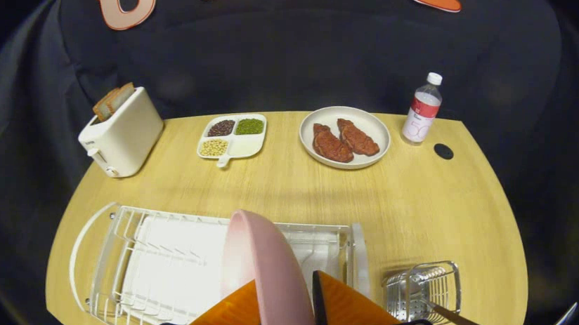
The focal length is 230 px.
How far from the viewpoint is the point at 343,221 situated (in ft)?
1.14

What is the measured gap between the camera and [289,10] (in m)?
0.42

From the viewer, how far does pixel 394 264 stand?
0.28 m

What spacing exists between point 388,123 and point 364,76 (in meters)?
0.15

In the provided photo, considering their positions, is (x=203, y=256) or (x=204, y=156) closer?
(x=203, y=256)

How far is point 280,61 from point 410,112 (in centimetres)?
34.1

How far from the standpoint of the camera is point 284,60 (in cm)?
52.8

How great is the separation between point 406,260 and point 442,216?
0.392ft

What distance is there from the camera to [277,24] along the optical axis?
452 millimetres

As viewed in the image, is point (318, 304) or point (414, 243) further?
point (414, 243)

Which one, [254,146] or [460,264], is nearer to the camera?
[460,264]

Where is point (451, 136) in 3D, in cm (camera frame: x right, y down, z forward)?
(41.3, -8.6, 48.2)

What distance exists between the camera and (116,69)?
1.820ft

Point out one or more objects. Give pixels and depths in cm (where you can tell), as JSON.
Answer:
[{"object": "small metal wire basket", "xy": [423, 290]}, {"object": "water bottle", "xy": [421, 109]}, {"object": "wooden table", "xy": [328, 192], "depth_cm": 38.9}, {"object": "pink plate", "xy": [265, 269]}, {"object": "brown handle", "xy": [459, 319]}, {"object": "white wire dish rack", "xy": [153, 262]}]

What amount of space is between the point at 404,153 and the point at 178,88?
657mm

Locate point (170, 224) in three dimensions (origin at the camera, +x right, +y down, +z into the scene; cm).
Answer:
(-20.4, 11.8, 34.1)

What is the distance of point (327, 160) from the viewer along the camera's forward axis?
412mm

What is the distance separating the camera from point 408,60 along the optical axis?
0.47 metres
